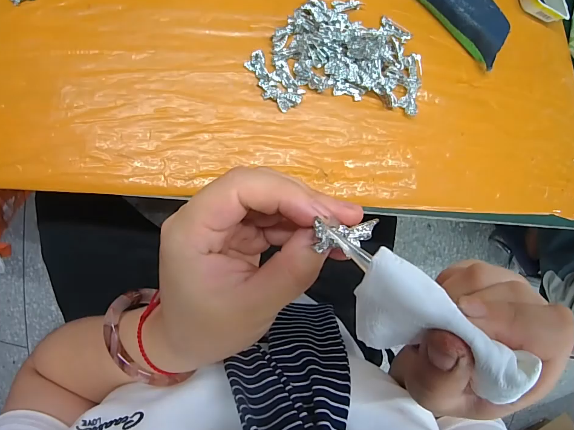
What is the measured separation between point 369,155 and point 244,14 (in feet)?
0.519

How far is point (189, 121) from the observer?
0.272 metres

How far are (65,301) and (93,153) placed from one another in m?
0.285

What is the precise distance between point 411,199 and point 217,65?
19.7 cm

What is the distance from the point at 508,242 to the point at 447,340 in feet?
4.179

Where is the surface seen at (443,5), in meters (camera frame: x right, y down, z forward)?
(0.155, -0.195, 0.292)

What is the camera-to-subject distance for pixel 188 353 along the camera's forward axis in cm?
17.6

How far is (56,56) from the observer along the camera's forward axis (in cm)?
24.5

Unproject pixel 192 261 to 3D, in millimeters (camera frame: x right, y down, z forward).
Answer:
(-38, 19, 146)

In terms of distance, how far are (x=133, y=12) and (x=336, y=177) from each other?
0.219 metres

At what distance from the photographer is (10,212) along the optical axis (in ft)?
2.227

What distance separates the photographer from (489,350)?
91 mm

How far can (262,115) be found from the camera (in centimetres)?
28.4

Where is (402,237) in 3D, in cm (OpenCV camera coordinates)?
(36.6, 7.1, 113.5)

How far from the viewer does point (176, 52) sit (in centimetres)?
26.8

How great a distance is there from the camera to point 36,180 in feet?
0.810

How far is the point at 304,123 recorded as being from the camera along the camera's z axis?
290 mm

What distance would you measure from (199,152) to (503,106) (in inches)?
12.02
